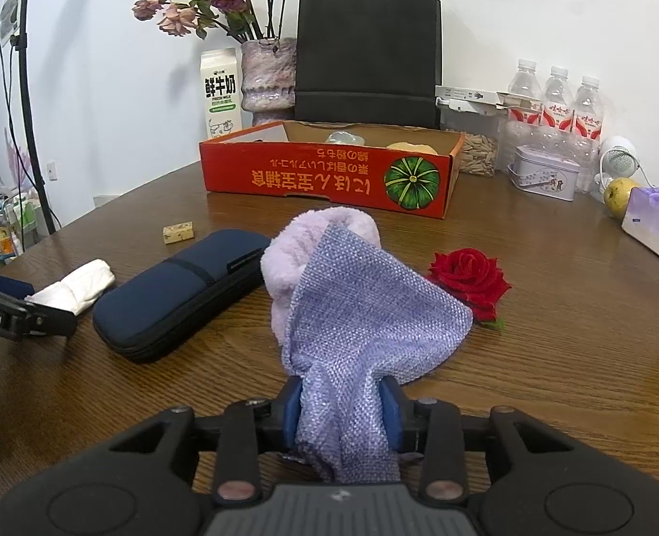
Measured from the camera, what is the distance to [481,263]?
209 mm

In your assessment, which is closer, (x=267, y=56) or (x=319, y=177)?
(x=319, y=177)

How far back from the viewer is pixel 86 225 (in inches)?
16.38

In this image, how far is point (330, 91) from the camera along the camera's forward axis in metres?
0.574

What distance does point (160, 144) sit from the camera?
917mm

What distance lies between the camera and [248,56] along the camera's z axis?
578mm

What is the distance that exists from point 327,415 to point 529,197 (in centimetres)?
48.7

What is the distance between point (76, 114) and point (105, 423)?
4.520 feet

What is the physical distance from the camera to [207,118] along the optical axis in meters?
0.621

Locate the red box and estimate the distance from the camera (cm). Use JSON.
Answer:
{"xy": [327, 176], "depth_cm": 39.3}

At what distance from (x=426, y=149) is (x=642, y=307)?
313 millimetres

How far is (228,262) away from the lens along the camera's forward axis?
0.231 meters

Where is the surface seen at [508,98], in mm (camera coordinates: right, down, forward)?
(261, -260, 438)

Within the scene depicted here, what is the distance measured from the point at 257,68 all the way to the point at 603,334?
0.663 meters

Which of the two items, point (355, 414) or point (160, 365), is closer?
point (355, 414)

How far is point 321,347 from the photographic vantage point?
0.497 ft

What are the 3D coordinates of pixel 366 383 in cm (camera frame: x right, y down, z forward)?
(1.4, 4.3, 12.7)

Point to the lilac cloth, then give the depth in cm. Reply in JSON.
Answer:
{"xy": [370, 312], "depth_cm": 15.9}

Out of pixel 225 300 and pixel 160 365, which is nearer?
pixel 160 365
